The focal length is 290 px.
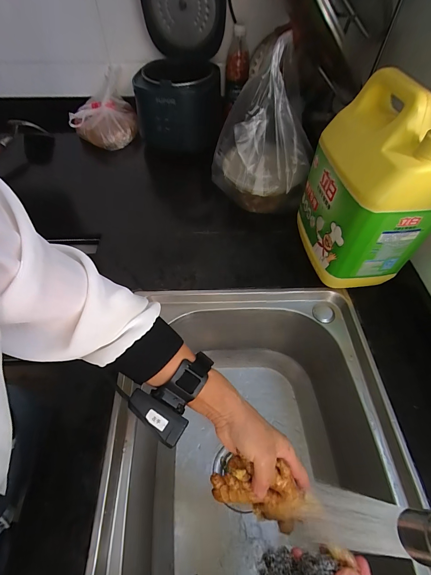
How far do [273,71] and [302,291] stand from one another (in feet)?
1.18

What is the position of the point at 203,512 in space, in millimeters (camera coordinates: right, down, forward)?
(-20, 377, 482)

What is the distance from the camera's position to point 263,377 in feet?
1.99

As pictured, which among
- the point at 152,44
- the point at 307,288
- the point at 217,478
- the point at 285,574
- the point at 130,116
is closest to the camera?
the point at 285,574

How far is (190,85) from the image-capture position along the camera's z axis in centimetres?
62.1

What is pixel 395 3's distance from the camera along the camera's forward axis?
490 millimetres

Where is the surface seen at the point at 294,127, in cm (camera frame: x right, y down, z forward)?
(13.5, -27.2, 48.8)

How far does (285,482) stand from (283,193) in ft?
1.61

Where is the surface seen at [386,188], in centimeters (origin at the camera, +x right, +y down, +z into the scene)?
(20.3, -11.8, 34.3)

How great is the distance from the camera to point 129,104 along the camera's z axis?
0.79 metres

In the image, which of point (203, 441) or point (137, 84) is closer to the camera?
point (203, 441)

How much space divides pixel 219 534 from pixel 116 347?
391mm

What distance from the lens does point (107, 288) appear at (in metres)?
0.31

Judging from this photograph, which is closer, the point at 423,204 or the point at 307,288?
the point at 423,204

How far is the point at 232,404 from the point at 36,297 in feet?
0.74

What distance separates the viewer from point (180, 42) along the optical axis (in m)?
0.65

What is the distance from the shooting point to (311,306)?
0.51 m

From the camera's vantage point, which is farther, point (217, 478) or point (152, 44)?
point (152, 44)

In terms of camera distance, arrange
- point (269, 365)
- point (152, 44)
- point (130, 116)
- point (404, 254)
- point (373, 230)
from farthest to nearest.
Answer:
point (130, 116) → point (152, 44) → point (269, 365) → point (404, 254) → point (373, 230)

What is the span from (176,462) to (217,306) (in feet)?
0.95

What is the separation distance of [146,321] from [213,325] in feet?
0.78

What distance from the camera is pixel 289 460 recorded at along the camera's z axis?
0.32 metres

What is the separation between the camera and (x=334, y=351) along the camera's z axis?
1.616ft
